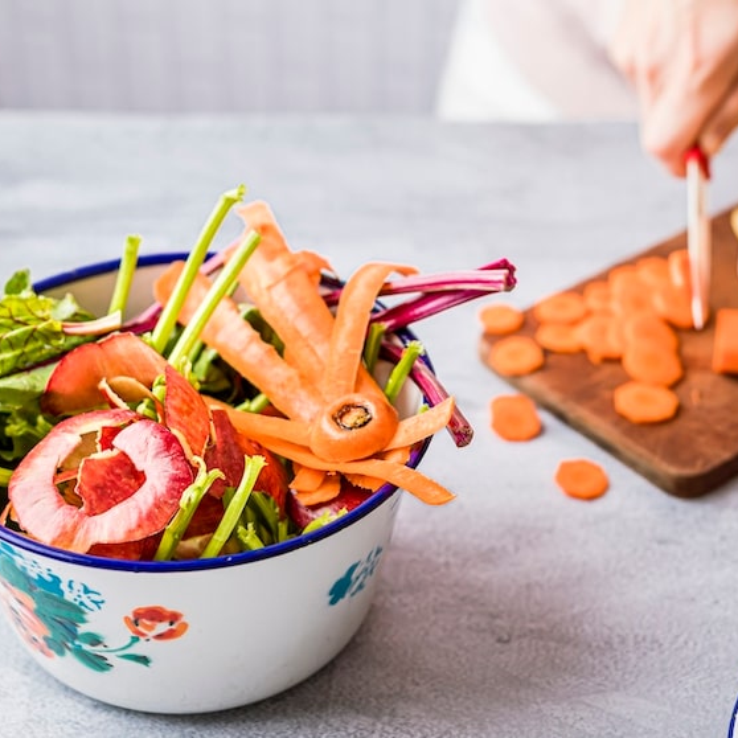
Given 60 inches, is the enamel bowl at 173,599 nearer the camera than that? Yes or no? yes
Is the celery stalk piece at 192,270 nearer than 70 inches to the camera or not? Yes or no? yes
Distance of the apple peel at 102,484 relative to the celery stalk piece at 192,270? 4.3 inches
